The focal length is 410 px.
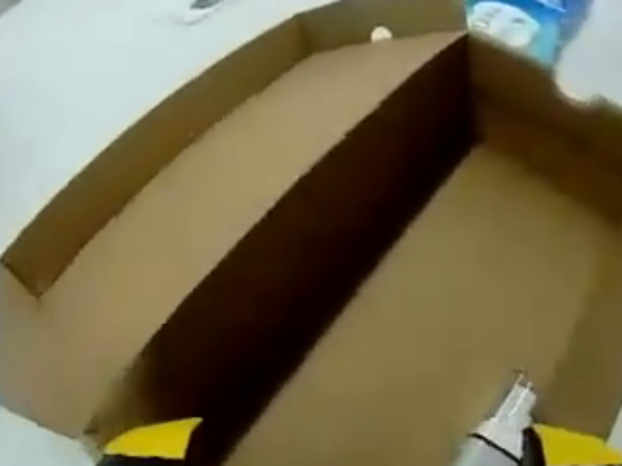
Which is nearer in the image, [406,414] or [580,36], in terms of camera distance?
[406,414]

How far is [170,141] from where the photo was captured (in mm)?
277

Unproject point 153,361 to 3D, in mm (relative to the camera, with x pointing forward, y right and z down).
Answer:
(141, -60, 47)

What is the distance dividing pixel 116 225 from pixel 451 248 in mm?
213

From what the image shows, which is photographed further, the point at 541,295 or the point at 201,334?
the point at 541,295

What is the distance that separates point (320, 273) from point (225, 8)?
372mm

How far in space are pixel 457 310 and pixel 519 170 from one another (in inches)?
4.69

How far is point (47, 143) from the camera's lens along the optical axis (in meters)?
0.340

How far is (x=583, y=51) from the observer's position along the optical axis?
0.350 m

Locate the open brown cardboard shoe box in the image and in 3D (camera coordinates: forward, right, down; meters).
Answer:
(367, 318), at (0.223, 0.031, 0.048)

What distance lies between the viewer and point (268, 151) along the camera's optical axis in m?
0.208

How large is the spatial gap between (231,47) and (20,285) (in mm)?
291

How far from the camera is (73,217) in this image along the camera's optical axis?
241 mm

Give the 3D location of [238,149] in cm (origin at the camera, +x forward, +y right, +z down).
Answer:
(23.3, -4.2, -4.8)

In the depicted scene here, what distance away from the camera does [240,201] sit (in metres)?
0.178

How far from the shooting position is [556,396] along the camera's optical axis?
171 mm

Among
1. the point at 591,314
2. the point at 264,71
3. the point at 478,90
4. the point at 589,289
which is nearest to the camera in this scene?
the point at 591,314

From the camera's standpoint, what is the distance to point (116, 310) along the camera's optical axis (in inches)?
6.49
